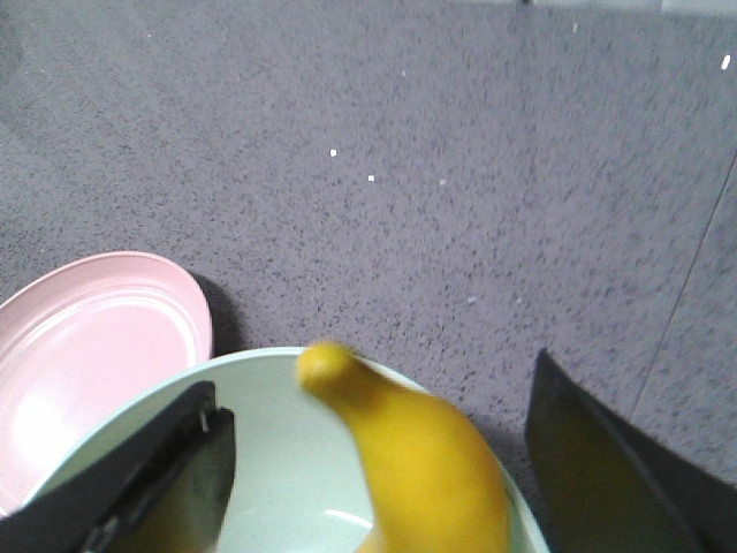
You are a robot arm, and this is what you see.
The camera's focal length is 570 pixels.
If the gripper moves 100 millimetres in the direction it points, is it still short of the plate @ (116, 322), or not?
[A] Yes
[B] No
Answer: A
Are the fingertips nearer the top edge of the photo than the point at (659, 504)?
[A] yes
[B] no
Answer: A
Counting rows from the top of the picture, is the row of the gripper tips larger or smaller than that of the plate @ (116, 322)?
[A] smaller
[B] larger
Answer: B
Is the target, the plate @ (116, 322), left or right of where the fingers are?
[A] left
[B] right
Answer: A
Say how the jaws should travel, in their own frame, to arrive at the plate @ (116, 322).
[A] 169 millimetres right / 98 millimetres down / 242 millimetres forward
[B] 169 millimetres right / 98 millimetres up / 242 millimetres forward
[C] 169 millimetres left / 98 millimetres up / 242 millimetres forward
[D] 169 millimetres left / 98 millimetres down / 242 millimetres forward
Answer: D
